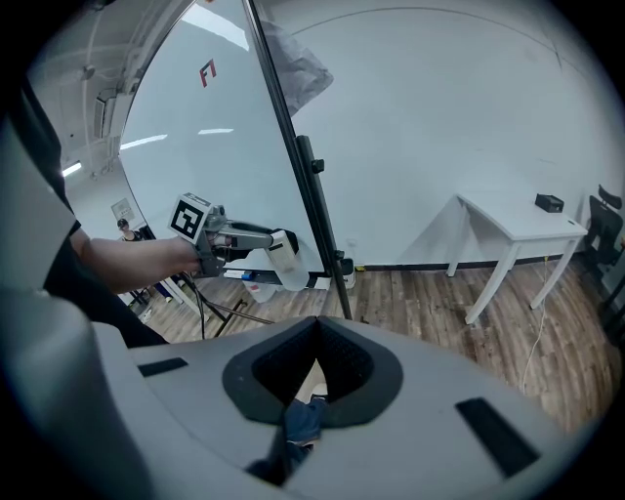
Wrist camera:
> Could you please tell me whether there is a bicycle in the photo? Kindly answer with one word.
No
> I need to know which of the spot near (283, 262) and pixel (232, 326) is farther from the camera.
pixel (232, 326)
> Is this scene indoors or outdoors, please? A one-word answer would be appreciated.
Indoors
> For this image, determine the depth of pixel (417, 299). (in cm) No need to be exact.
106 cm
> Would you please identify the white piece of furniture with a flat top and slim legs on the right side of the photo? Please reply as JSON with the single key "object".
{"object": "table"}
